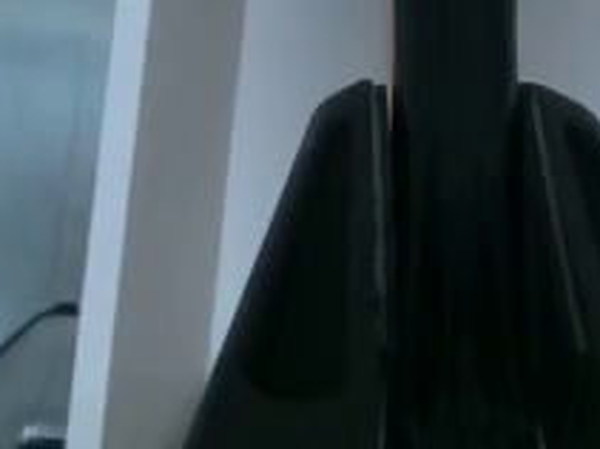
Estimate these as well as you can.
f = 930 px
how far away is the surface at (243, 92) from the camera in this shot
About 21.3in.
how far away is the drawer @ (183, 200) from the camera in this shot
About 19.2in.
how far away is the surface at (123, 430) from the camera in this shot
About 18.0in.
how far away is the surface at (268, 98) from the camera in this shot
About 21.2in.
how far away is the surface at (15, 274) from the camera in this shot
About 38.2in.
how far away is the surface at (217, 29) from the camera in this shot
About 19.6in.
